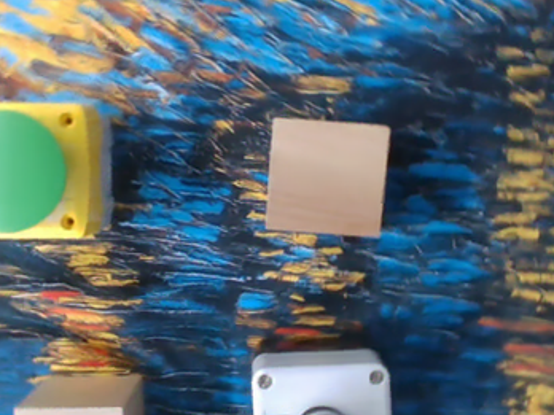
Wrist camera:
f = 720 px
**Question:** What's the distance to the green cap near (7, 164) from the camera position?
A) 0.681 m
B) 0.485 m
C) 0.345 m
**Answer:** C

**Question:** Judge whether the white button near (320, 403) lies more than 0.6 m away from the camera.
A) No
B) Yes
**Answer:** A

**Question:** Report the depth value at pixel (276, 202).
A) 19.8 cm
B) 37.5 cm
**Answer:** B

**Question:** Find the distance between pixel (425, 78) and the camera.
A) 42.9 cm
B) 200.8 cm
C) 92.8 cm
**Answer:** A

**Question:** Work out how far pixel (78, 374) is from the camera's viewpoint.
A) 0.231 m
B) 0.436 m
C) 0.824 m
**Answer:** B

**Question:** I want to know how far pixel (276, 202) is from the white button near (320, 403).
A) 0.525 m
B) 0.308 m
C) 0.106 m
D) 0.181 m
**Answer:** C

